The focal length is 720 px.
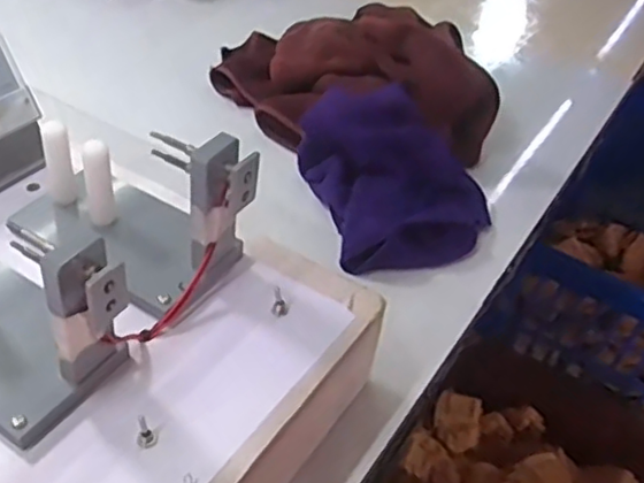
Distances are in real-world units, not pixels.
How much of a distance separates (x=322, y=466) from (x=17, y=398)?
0.538ft

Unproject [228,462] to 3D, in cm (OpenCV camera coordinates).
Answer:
(-4.1, 9.7, 31.2)

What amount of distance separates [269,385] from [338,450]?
8.1 cm

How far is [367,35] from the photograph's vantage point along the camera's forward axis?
2.058 ft

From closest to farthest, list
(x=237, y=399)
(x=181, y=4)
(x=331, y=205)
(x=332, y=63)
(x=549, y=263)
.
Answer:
(x=237, y=399)
(x=331, y=205)
(x=332, y=63)
(x=181, y=4)
(x=549, y=263)

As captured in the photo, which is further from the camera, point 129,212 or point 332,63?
point 332,63

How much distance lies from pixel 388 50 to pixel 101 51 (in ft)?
1.065

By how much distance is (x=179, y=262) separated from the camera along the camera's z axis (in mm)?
385

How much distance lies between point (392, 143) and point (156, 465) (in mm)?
339

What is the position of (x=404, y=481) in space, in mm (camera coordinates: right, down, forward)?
(124, 371, 1124)

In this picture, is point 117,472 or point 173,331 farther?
point 173,331

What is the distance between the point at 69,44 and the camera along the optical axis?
763mm

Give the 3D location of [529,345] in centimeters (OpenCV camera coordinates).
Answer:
(34.5, 17.6, 125.7)

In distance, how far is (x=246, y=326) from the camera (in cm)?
37.5

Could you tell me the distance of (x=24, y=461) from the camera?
29.7 cm

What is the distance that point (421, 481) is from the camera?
3.715 feet

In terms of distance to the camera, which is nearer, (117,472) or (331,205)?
(117,472)

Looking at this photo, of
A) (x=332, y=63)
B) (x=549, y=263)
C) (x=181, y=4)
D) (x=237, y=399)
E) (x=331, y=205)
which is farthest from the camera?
(x=549, y=263)

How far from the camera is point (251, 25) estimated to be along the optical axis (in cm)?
76.9

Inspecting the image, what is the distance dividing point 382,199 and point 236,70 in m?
0.210

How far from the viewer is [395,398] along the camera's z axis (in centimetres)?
44.8

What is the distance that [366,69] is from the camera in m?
0.625

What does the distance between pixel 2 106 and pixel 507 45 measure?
3.252 feet
